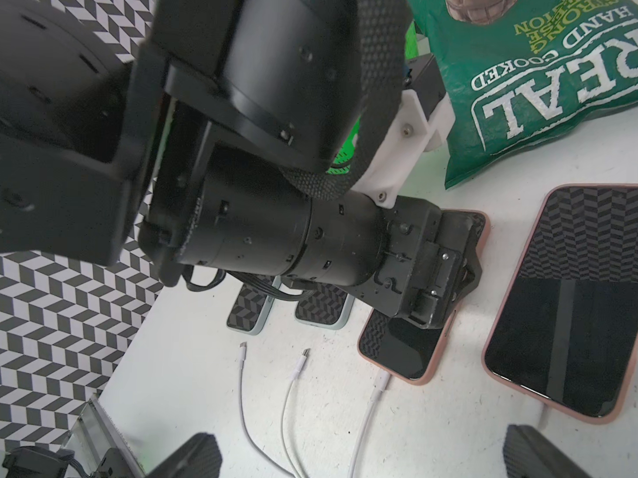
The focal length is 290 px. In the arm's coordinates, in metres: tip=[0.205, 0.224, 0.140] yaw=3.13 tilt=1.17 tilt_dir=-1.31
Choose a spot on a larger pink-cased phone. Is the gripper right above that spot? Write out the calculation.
Larger pink-cased phone: pixel (580, 299)
Where the gripper would land: (450, 469)
Offset right in the picture ≈ 0.101 m
Offset up in the picture ≈ 0.078 m
Picture right, in the arm's axes = (cos(yaw), sin(yaw)) = (cos(3.13), sin(3.13)) = (-1.000, 0.012)
Picture up, in the arm's axes = (-sin(yaw), cos(yaw)) = (-0.012, -1.000)
Move = offset right × picture right + offset up × picture up = 0.101 × (-1.000, 0.012) + 0.078 × (-0.012, -1.000) = (-0.102, -0.077) m
New position = tip + move = (0.205, 0.224) + (-0.102, -0.077) = (0.103, 0.147) m
Distance to move = √((-0.102)² + (-0.077)²) = 0.128 m
Lined up (within 0.02 m)? 0.128 ≥ 0.02, so no
